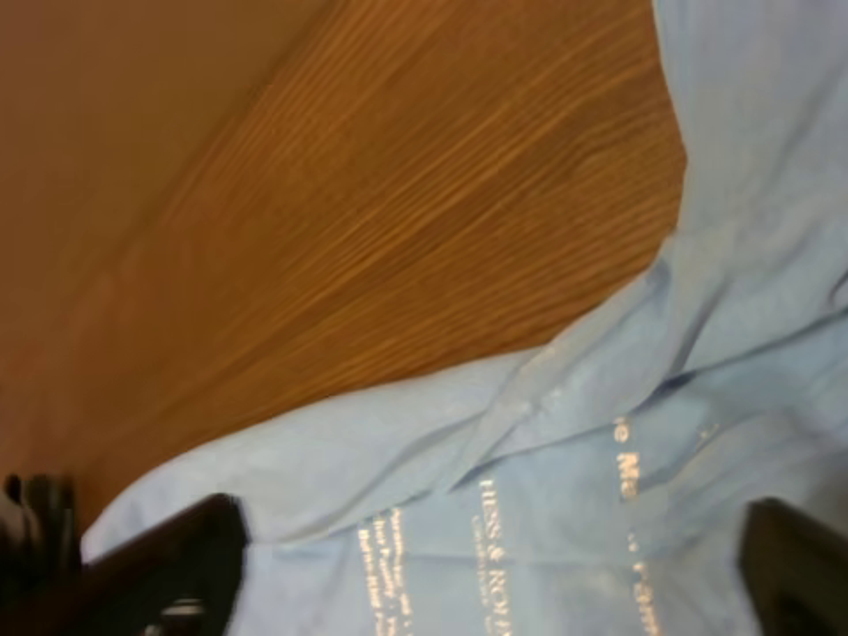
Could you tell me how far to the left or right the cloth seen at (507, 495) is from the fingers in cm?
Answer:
0.5 cm right
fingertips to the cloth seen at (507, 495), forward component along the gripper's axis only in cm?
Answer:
9.3 cm
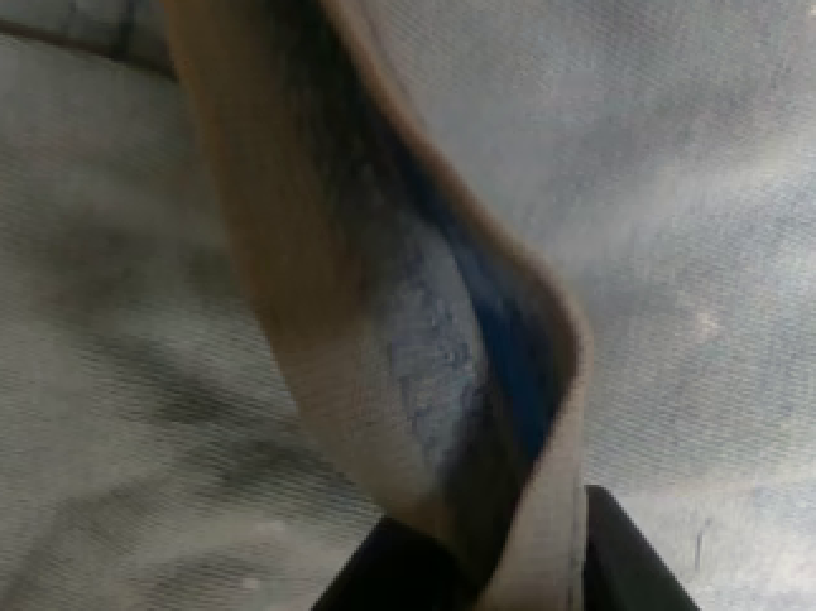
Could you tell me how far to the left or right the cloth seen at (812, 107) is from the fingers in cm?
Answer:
4.3 cm right
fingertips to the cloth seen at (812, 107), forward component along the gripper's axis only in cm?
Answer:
4.2 cm
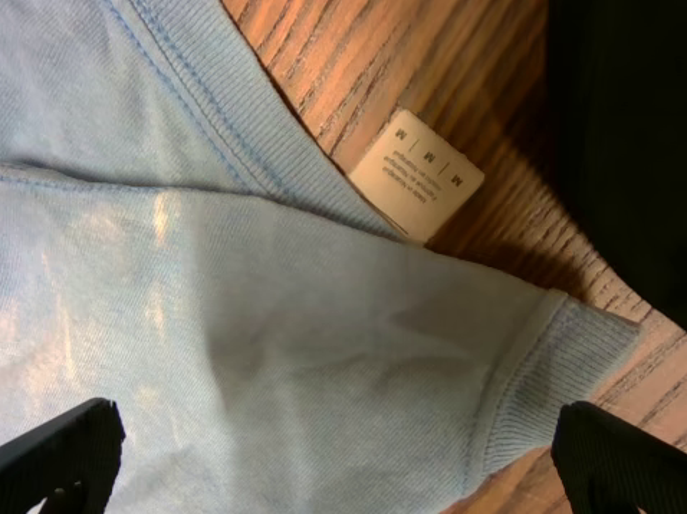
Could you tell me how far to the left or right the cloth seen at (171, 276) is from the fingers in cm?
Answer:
4.7 cm left
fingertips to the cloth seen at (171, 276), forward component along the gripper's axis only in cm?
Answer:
4.6 cm
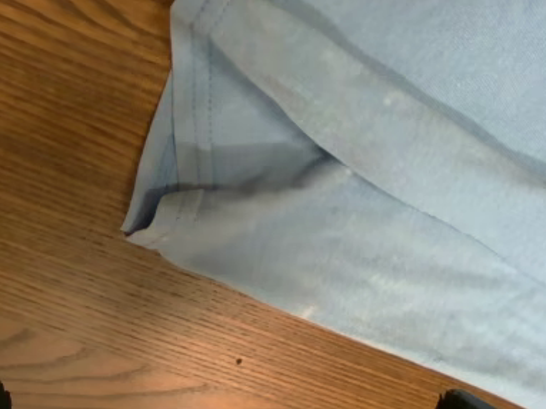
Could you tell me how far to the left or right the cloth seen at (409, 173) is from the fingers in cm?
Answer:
7.9 cm right
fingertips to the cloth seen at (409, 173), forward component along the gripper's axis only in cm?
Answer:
11.9 cm
